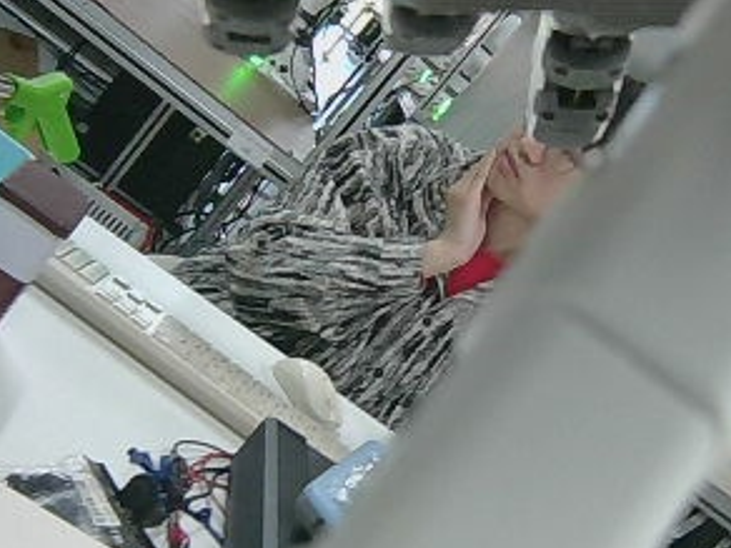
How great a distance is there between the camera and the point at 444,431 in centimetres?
7.3

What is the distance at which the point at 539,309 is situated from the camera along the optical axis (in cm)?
7.2

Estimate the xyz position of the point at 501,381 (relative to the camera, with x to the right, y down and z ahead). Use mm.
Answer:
(9, 7, 72)

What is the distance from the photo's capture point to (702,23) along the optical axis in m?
0.075

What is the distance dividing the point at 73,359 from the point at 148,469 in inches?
5.00

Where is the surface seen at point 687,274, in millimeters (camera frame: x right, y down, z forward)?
(19, 0, 69)

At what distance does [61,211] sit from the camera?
813 mm

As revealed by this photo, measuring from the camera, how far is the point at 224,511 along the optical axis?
81.1cm

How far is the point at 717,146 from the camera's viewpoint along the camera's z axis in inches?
2.76

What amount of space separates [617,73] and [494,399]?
0.371 feet

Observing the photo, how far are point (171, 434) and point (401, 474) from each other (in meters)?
0.830

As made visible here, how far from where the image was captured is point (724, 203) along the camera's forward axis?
0.227 ft

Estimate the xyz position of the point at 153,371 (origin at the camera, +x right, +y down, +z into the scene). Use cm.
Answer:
(-17.0, 7.9, 95.7)

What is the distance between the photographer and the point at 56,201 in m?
0.818

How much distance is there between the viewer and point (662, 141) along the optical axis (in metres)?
0.072

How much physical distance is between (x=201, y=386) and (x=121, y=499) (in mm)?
202
